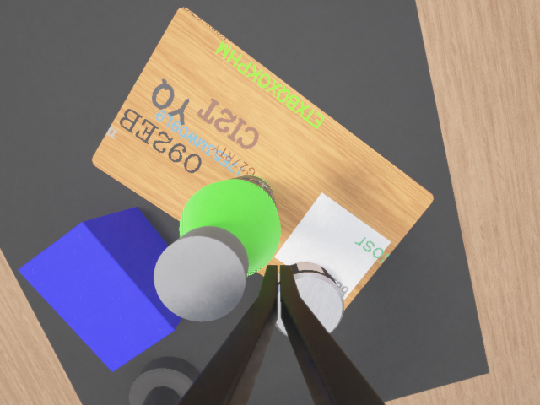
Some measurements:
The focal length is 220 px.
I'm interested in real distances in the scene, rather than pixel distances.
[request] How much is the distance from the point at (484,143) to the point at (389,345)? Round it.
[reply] 1.21 metres
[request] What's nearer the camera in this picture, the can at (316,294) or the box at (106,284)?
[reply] the box
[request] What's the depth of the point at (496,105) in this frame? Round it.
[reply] 1.00 metres
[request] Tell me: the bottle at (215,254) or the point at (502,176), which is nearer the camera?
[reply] the bottle at (215,254)
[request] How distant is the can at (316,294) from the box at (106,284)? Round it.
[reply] 0.20 metres
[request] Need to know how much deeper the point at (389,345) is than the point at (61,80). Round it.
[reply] 0.05 metres
